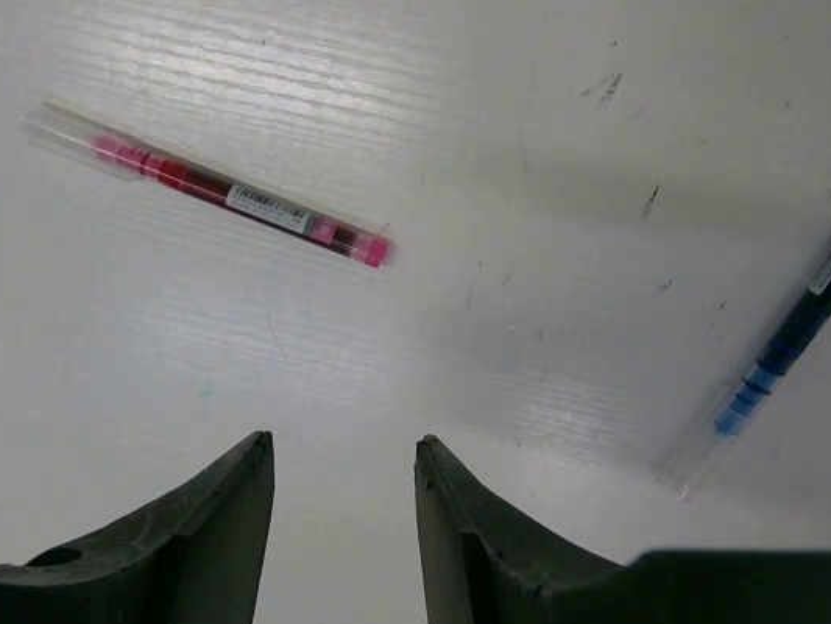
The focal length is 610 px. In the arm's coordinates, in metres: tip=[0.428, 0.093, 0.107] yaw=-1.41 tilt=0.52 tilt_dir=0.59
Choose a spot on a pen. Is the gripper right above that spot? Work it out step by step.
Pen: at (56, 127)
Where the gripper would land: (406, 328)
Error right in the image ~ -0.133 m
Error up in the image ~ 0.071 m
Image right, in the arm's axes = (cos(yaw), sin(yaw)) = (cos(-1.41), sin(-1.41)) = (0.160, -0.987)
Image up, in the arm's axes = (-sin(yaw), cos(yaw)) = (0.987, 0.160)
Move = error right * image right + error up * image up = -0.133 * (0.160, -0.987) + 0.071 * (0.987, 0.160) = (0.049, 0.143) m
Target = tip + move = (0.428, 0.093) + (0.049, 0.143) = (0.477, 0.236) m
Distance to move = sqrt(0.049**2 + 0.143**2) = 0.151 m
Lined up (within 0.02 m)? 0.151 >= 0.02, so no
